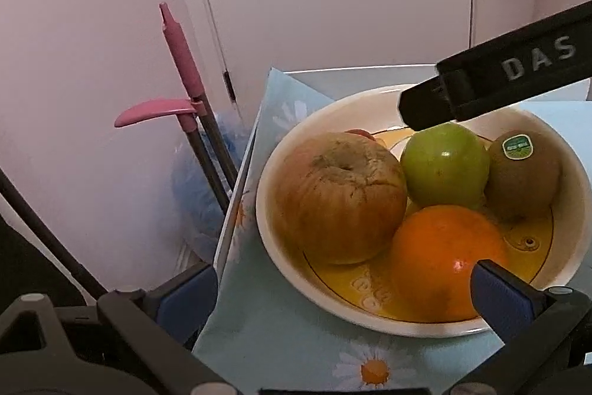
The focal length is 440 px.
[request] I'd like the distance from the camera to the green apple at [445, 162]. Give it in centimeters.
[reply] 23.7 centimeters
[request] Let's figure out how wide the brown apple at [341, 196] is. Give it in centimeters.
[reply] 6.8 centimeters
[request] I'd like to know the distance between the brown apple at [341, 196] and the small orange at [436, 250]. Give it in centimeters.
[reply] 5.1 centimeters
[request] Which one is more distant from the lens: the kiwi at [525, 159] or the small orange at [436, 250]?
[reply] The kiwi
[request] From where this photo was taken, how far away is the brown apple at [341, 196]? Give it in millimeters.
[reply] 209 millimeters
